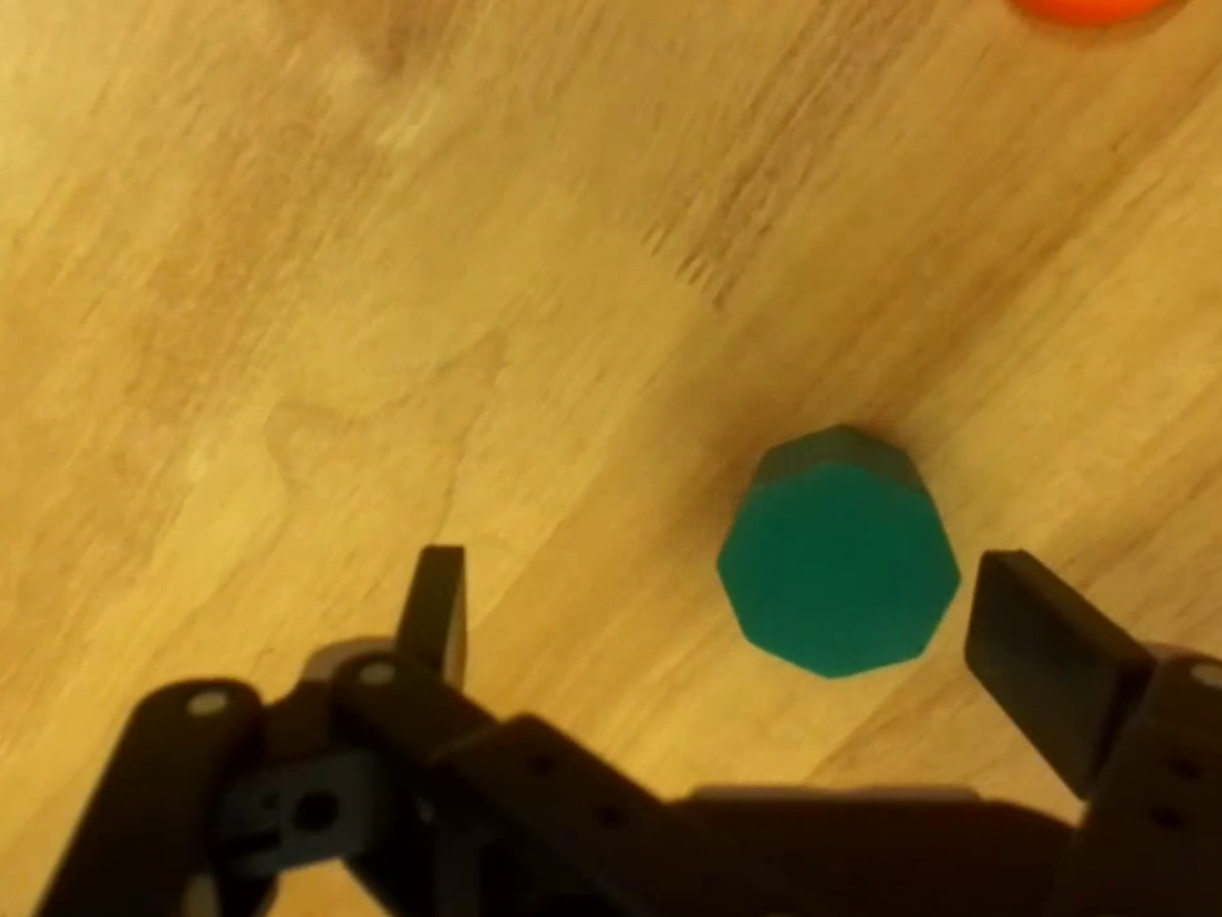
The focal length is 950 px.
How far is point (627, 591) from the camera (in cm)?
21.2
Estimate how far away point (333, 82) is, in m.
0.211
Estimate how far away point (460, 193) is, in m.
0.207
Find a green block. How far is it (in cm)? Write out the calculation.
Location: (836, 570)
Opposite edges: (727, 594), (940, 518)
Apparent span = √((940 - 727)² + (594 - 518)²) = 226 px
Actual span ≈ 3.7 cm
Distance from the camera = focal length × actual span / apparent span = 950 × 3.7 / 226 = 15.6 cm
